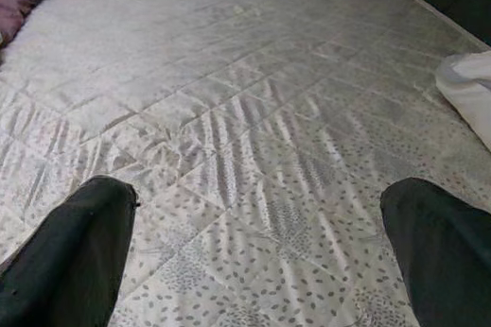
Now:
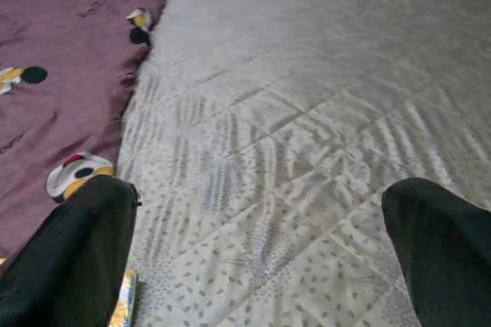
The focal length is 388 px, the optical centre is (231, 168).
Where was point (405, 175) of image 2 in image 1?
[214, 159]
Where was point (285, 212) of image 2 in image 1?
hidden
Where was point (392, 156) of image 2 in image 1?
[206, 144]
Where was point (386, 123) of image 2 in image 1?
[209, 116]
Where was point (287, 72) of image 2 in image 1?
[129, 78]
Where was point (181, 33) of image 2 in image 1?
[34, 49]
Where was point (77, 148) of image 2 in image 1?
out of view
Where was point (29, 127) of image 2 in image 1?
out of view
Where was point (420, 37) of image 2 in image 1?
[261, 40]
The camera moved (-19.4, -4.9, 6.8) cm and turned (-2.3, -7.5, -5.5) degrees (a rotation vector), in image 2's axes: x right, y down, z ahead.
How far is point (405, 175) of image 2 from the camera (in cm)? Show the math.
Match in image 1: (214, 159)
Lens distortion: small
Without the rotation = (214, 159) rotated by (2.3, 7.5, 5.5) degrees = (267, 144)
Parallax in x = 267 - 405 = -138 px
Pixels from centre = 267 - 231 = 36 px
Depth = (focal length * move right - pixels from centre * move ahead) / parallax = (388 * (-19.4) - 36 * 6.8) / (-138) = (-7527.2 - 244.8) / (-138) = -7772 / (-138) = 56.3 cm
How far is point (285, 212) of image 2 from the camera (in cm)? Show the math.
Match in image 1: hidden, so can't triangulate
Depth by eye ~ 50.8 cm
